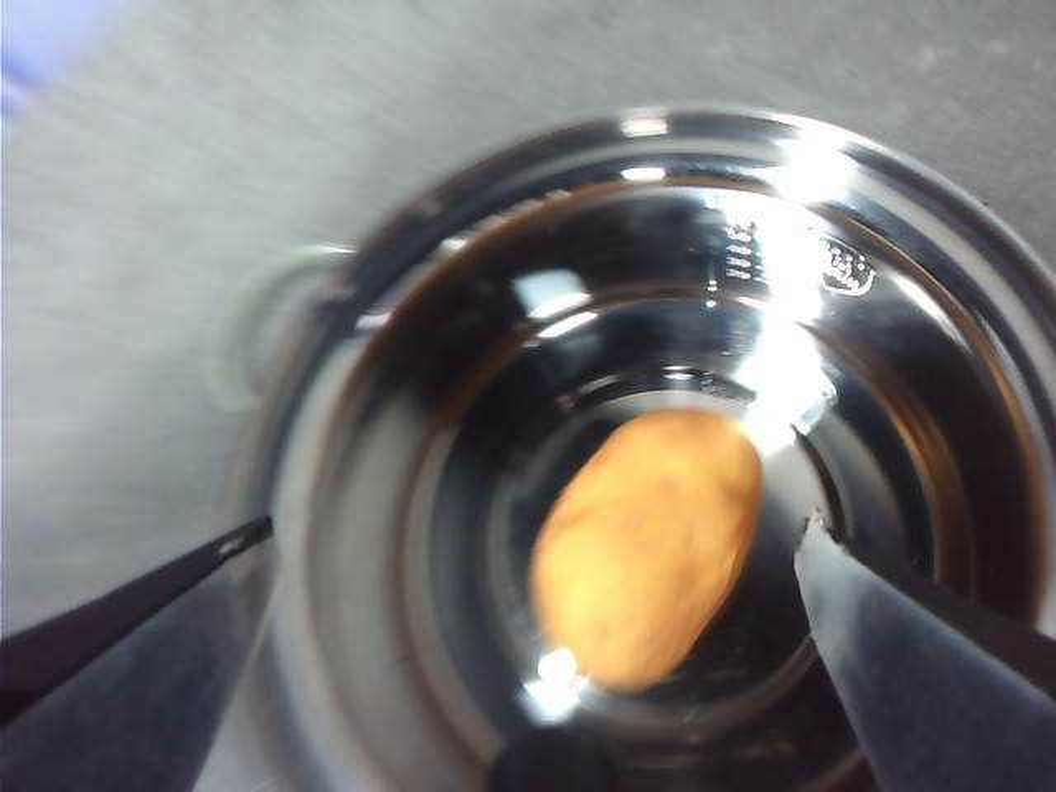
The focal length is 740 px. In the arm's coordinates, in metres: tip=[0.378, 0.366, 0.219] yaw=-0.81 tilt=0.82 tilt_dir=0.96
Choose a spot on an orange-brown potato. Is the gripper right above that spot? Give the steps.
Orange-brown potato: at (647, 546)
Spot straight below the gripper: (605, 613)
Error right in the picture ≈ 0.014 m
Error up in the picture ≈ 0.017 m
Picture right, in the arm's axes = (cos(yaw), sin(yaw)) = (cos(-0.81), sin(-0.81)) = (0.689, -0.724)
Picture up, in the arm's axes = (-sin(yaw), cos(yaw)) = (0.724, 0.689)
Move = error right × picture right + error up × picture up = 0.014 × (0.689, -0.724) + 0.017 × (0.724, 0.689) = (0.022, 0.002) m
New position = tip + move = (0.378, 0.366) + (0.022, 0.002) = (0.400, 0.368) m
Distance to move = √(0.022² + 0.002²) = 0.022 m
Lined up (within 0.02 m)? 0.022 ≥ 0.02, so no
